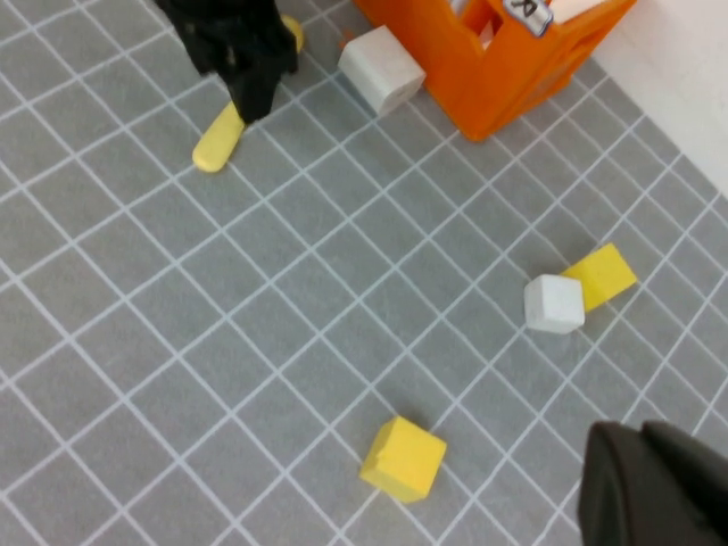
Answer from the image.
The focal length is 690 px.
**Tell me the distance between the spoon near x=215, y=147 and the spot at pixel x=695, y=178. Give it in millimeters.**
426

**Depth estimate for the spot at pixel x=375, y=519, please. Give it in millimeters.**
422

**How far into the scene is the spot at pixel x=163, y=399, counting from the camera, in millimeters?**
408

**So how far away from us is the spot at pixel x=56, y=504 in this picture, in millimeters?**
371

